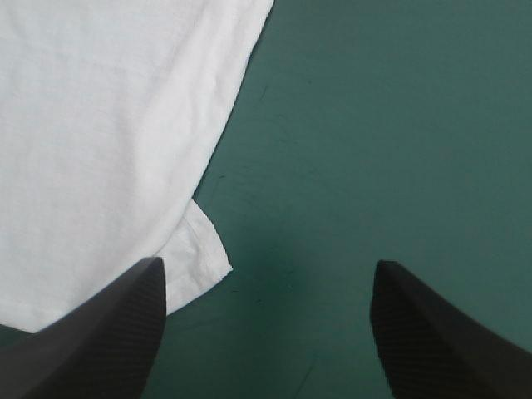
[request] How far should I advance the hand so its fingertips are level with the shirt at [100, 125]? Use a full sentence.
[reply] The approach depth from the fingertips to the shirt at [100, 125] is about 21.6 cm.
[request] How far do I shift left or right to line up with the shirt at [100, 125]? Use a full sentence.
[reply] Measured sideways from the fingers, the position of the shirt at [100, 125] is 13.2 cm to the left.
